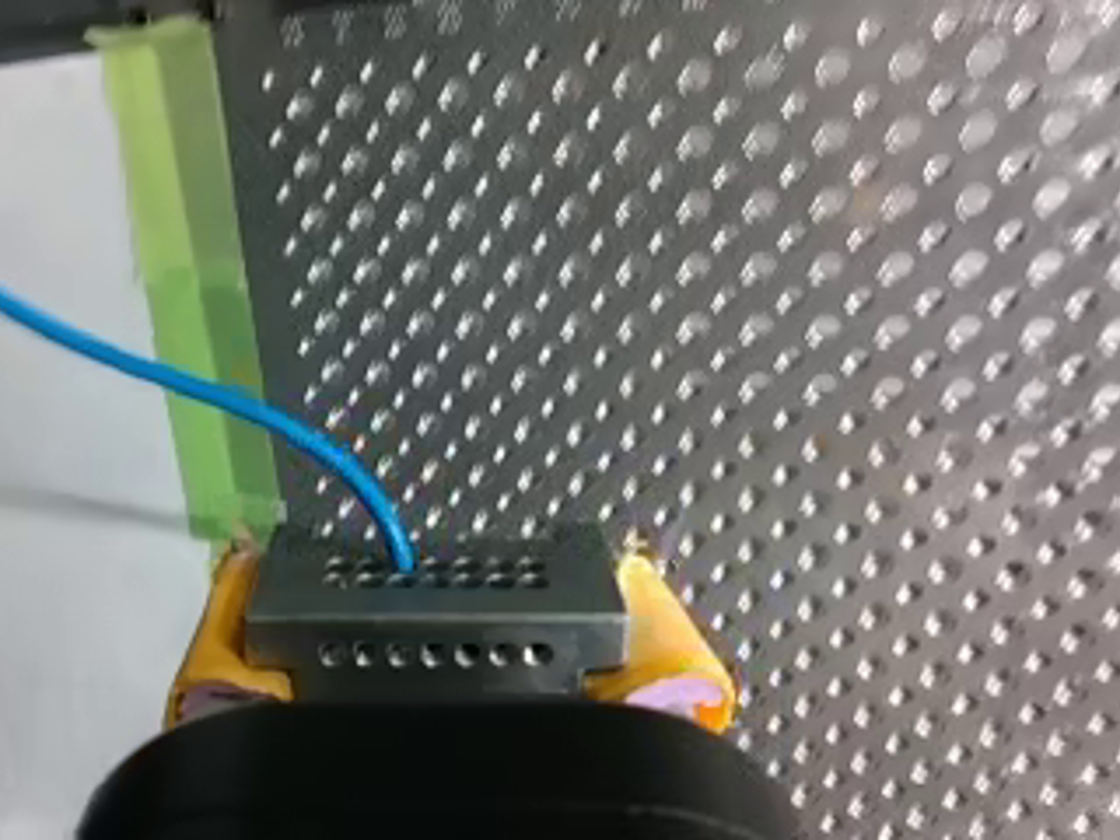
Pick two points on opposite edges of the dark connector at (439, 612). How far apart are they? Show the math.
Physical span ≈ 3.9 cm
Endpoints: (246, 612), (624, 612)
Span in the image = 624 - 246 = 378 px
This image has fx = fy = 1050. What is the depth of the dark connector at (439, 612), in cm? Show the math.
Depth = focal length · physical span / span in the image = 1050 · 3.9 / 378 = 10.8 cm
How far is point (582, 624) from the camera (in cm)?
10.7
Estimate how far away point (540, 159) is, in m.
0.353
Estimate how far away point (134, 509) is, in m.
0.487
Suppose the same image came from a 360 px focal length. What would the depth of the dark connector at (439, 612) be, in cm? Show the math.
Depth = focal length · physical span / span in the image = 360 · 3.9 / 378 = 3.7 cm
